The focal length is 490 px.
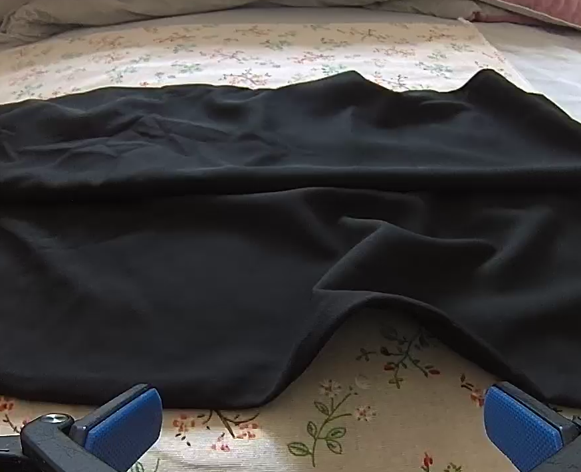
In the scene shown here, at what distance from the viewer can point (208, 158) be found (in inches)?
14.90

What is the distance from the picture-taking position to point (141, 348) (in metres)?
0.246

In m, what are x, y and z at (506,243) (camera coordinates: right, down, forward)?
(0.143, 0.004, 0.306)

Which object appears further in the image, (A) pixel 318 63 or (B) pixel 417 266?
(A) pixel 318 63

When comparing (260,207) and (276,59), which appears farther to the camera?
(276,59)

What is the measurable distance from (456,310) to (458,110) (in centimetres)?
27.8

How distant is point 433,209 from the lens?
12.92 inches

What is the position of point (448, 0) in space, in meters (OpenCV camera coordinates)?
(0.261, -0.406, 0.747)

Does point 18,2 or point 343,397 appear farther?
point 18,2

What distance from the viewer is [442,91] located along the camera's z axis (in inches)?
20.00

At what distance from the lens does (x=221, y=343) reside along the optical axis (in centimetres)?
24.8

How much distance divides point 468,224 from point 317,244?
4.20 inches

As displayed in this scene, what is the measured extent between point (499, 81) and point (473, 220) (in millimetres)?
231

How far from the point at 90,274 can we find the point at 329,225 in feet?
0.505

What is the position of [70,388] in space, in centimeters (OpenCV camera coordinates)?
(-11.2, 7.5, 22.4)

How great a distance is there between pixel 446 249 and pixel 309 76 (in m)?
0.320

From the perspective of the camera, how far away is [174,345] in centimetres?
24.7

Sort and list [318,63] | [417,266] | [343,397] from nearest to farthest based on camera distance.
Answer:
1. [343,397]
2. [417,266]
3. [318,63]

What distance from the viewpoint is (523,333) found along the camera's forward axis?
0.810ft

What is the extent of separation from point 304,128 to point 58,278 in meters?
0.238

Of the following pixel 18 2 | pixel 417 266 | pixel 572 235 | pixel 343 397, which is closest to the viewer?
pixel 343 397

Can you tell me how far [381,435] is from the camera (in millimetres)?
210

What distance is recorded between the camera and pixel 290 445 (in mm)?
207
